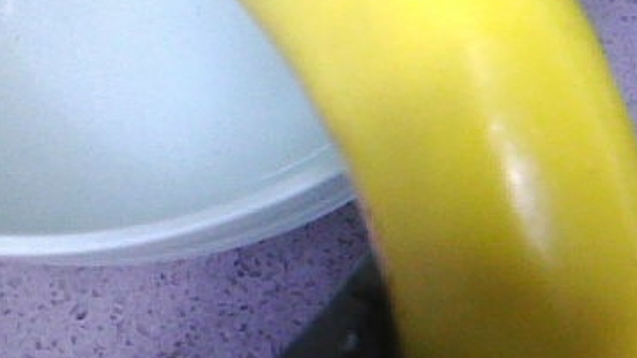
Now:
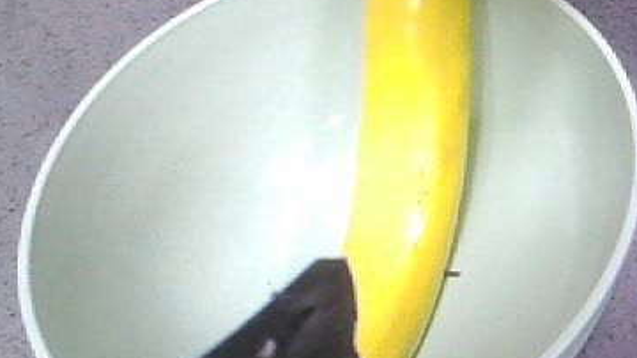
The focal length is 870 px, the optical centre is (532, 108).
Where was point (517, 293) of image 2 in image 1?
hidden
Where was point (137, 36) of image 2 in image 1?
out of view
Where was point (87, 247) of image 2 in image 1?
out of view
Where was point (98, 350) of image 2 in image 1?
out of view
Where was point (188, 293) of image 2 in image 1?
out of view
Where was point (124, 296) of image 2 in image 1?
out of view
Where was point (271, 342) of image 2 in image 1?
on the gripper
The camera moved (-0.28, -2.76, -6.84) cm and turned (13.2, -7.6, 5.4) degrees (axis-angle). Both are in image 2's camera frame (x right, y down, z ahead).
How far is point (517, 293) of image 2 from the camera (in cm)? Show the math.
Match in image 1: hidden, so can't triangulate
Depth ≈ 32.7 cm
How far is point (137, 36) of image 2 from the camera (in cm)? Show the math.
Match in image 1: out of view, so can't triangulate
Depth ≈ 45.3 cm
